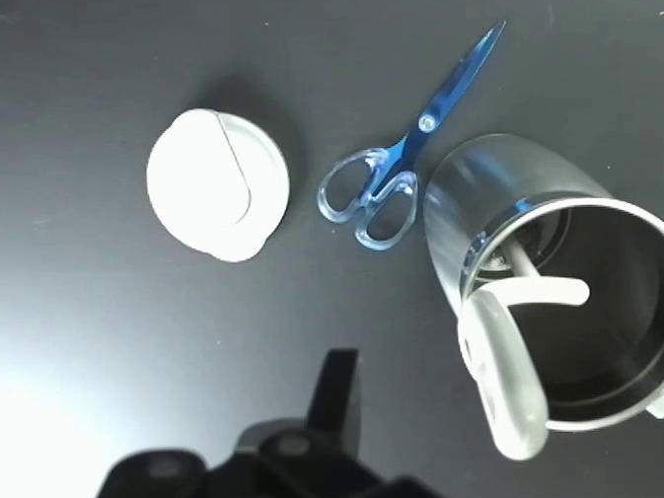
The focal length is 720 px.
From this photo, how wide is the white round lid? Roughly is fine.
Somewhere near 9cm.
How far back from the lens is the white round lid? Roughly is fine.
I'd estimate 45cm.
